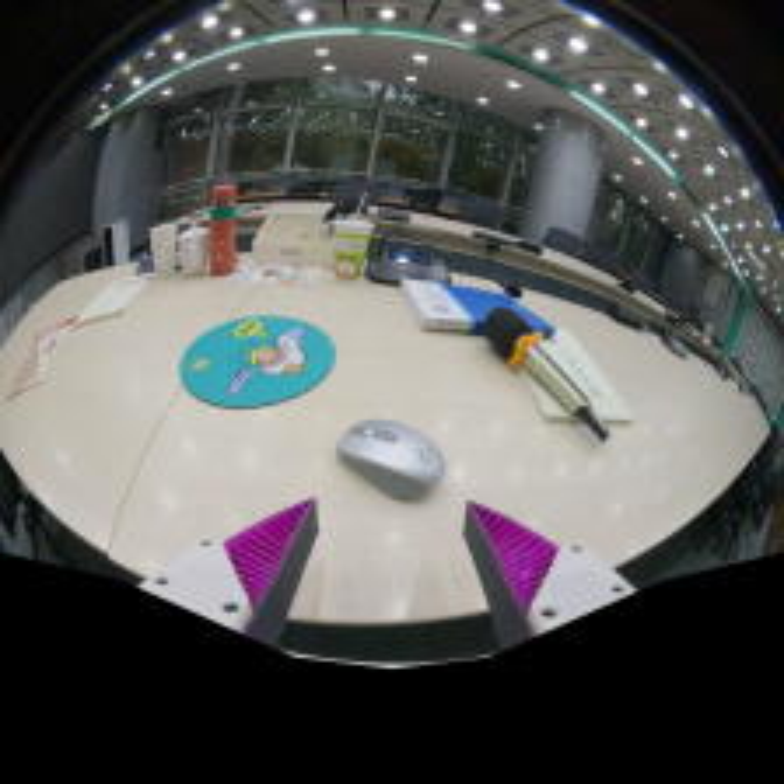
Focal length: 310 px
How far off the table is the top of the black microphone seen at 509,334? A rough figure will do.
roughly 67 mm
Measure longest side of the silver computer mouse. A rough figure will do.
roughly 85 mm
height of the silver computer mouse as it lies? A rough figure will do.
roughly 35 mm
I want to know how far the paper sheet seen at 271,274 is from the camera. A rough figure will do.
roughly 634 mm
